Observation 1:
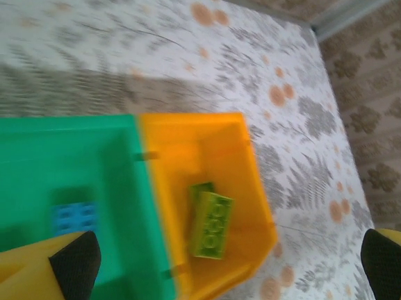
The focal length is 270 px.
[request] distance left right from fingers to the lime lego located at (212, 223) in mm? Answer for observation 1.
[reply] For the lime lego located at (212, 223): 15 millimetres to the left.
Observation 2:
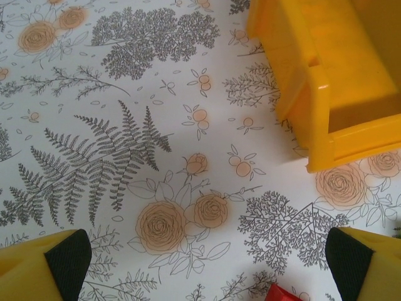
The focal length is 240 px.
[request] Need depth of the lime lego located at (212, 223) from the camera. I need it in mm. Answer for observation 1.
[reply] The camera is 282 millimetres from the lime lego located at (212, 223).
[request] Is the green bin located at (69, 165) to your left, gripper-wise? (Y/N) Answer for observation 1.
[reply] Y
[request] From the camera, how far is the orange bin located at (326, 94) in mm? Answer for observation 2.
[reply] Depth: 137 millimetres.
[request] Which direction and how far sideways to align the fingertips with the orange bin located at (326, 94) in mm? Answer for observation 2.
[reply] For the orange bin located at (326, 94): 68 millimetres to the right.
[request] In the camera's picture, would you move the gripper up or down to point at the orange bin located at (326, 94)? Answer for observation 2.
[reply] That's a move up.
